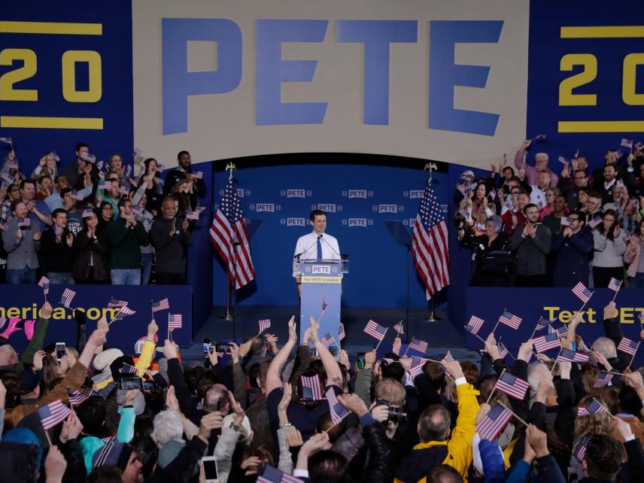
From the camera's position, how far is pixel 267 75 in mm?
15612

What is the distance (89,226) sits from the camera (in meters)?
12.5

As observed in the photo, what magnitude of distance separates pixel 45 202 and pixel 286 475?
10762 millimetres

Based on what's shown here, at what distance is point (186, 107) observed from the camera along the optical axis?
15.7 m

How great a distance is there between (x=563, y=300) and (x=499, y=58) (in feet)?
17.6

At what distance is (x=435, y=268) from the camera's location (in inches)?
569

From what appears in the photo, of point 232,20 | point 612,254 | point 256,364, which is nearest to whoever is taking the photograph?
point 256,364

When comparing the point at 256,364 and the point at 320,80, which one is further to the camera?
the point at 320,80

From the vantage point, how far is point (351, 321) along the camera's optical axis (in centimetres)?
1469

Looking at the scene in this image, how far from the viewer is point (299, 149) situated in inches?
616

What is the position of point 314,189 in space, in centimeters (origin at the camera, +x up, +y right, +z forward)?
(97, -13, 1630)

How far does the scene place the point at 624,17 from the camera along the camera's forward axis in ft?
50.8

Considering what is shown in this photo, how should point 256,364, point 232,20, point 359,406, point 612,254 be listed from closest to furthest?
1. point 359,406
2. point 256,364
3. point 612,254
4. point 232,20

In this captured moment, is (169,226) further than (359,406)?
Yes

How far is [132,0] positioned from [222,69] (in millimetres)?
2014

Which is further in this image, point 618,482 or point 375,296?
point 375,296

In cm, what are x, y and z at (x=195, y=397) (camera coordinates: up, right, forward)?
(-116, -94, 645)

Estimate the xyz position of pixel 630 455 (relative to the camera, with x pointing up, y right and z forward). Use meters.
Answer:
(-1.20, 1.73, 4.84)

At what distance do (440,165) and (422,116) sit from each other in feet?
3.47

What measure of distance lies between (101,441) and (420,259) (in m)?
9.76

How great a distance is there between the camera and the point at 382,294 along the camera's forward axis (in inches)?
645

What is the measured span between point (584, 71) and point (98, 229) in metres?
9.01

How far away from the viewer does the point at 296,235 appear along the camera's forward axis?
16302 mm
